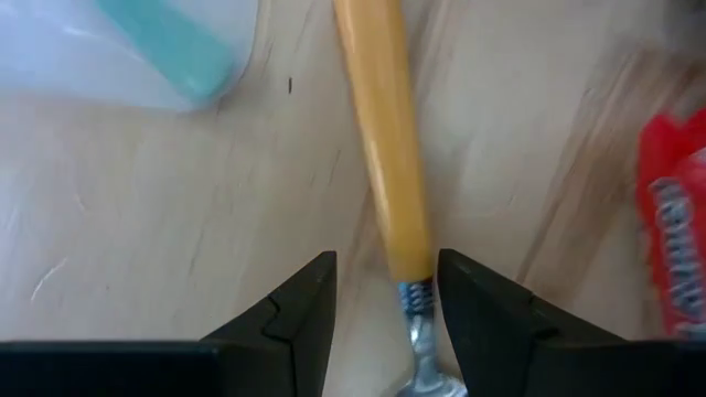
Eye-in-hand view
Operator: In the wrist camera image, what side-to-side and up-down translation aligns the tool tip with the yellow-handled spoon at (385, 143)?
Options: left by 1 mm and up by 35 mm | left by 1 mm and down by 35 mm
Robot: left by 1 mm and up by 35 mm
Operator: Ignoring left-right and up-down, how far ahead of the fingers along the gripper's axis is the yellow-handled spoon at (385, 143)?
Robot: 8 mm
